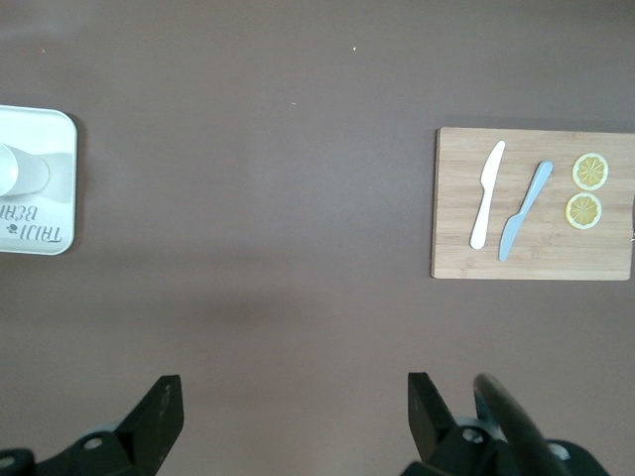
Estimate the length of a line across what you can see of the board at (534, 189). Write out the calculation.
True span ≈ 23.7 cm
Edges: (531, 279), (536, 130)
Span in pixels = sqrt((536 - 531)^2 + (279 - 130)^2) = 149 px
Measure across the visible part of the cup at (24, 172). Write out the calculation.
True span ≈ 5.8 cm
Edges: (24, 152), (24, 193)
Span in pixels = 193 - 152 = 41 px
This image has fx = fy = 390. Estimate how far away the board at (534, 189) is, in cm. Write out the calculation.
Depth = focal length * true span / span in pixels = 390 * 23.7 / 149 = 62.0 cm
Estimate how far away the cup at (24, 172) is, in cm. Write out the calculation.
Depth = focal length * true span / span in pixels = 390 * 5.8 / 41 = 55.2 cm
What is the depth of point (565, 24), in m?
0.602
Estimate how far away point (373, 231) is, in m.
0.616
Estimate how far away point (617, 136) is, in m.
0.607
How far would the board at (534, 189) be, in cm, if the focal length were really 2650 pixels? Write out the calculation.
Depth = focal length * true span / span in pixels = 2650 * 23.7 / 149 = 421.5 cm
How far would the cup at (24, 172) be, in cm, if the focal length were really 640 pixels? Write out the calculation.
Depth = focal length * true span / span in pixels = 640 * 5.8 / 41 = 90.5 cm
